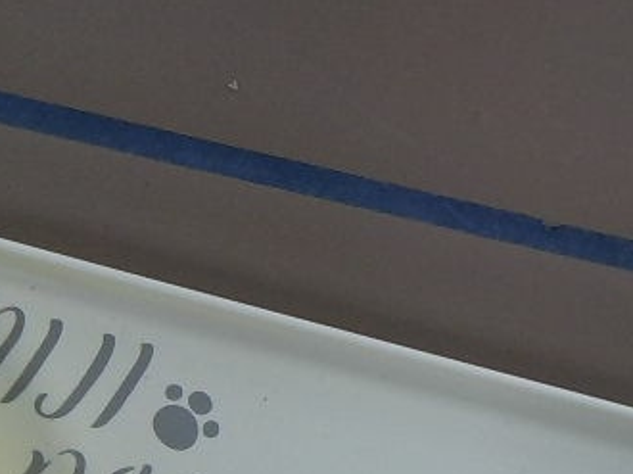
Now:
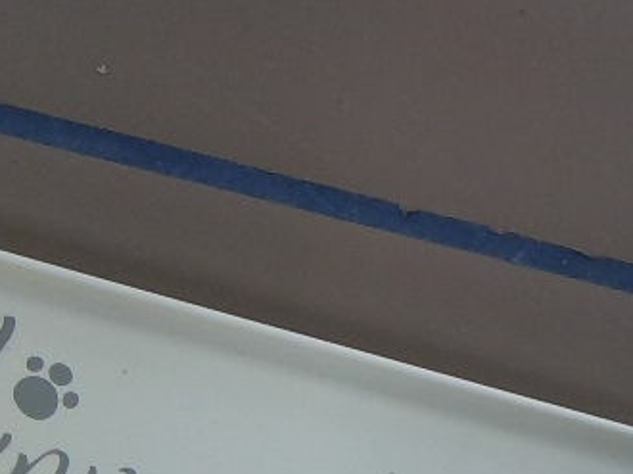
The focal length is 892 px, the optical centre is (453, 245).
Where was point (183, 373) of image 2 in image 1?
[324, 399]
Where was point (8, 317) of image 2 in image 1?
[146, 344]
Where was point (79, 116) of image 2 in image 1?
[211, 134]
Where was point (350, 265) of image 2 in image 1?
[492, 284]
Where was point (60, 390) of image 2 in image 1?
[200, 419]
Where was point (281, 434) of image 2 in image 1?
[427, 462]
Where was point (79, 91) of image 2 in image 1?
[210, 108]
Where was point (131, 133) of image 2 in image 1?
[264, 151]
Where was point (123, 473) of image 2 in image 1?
out of view
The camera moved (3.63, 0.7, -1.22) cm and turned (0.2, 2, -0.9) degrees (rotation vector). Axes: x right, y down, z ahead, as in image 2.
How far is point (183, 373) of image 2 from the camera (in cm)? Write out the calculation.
Match in image 1: (324, 399)
Lens distortion: small
Corrected for the turn = (324, 399) rotated by (-0.2, -2, 0.9) degrees = (290, 401)
Disparity in x = 290 - 183 = 107 px
Pixels from centre = 290 - 453 = -163 px
Depth = (focal length * move right - pixels from centre * move ahead) / disparity = (892 * 3.63 - (-163) * (-1.22)) / 107 = (3237.96 - 198.86) / 107 = 3039.1 / 107 = 28.4 cm
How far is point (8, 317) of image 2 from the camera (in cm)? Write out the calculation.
Match in image 1: (146, 344)
Lens distortion: small
Corrected for the turn = (146, 344) rotated by (-0.2, -2, 0.9) degrees = (109, 343)
Disparity in x = 109 - 8 = 101 px
Pixels from centre = 109 - 453 = -344 px
Depth = (focal length * move right - pixels from centre * move ahead) / disparity = (892 * 3.63 - (-344) * (-1.22)) / 101 = (3237.96 - 419.68) / 101 = 2818.28 / 101 = 27.9 cm
